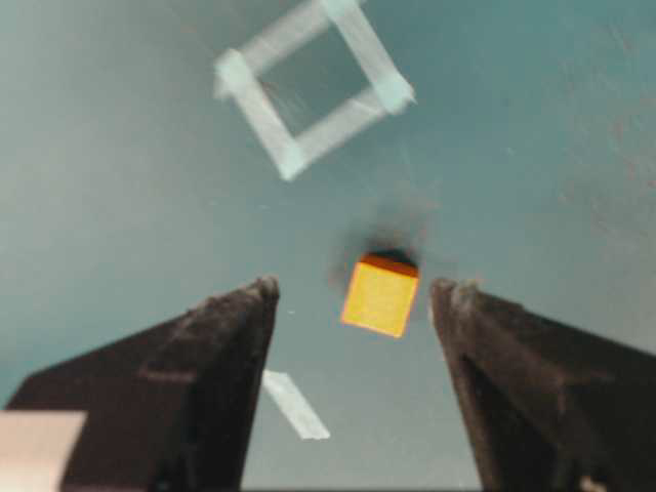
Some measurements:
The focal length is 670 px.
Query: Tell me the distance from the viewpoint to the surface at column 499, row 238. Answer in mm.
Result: 290
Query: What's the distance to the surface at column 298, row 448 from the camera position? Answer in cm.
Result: 33
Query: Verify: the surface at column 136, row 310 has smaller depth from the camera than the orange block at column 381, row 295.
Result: No
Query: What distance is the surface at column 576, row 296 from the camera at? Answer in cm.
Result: 29
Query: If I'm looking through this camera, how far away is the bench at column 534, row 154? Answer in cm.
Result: 28
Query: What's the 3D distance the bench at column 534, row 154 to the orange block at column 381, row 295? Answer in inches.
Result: 3
